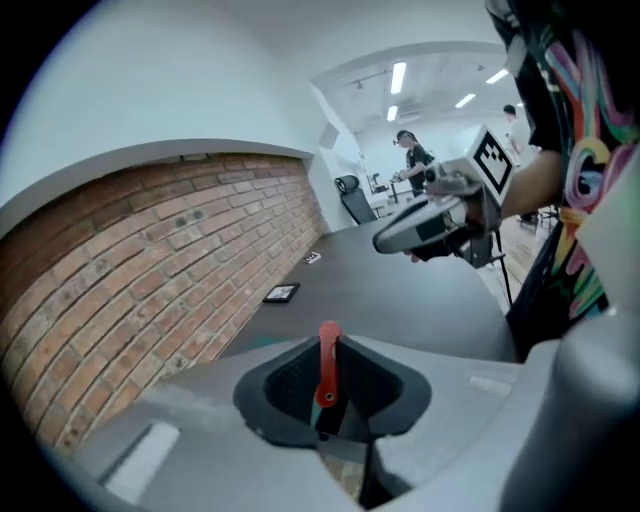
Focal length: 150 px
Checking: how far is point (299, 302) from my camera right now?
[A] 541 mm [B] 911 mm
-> [A]
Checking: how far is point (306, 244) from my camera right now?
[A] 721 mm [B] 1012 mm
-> [B]
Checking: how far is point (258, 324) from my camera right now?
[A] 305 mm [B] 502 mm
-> [B]
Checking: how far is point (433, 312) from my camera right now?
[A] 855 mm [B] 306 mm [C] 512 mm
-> [B]
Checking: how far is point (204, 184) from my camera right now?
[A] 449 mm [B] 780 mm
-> [A]
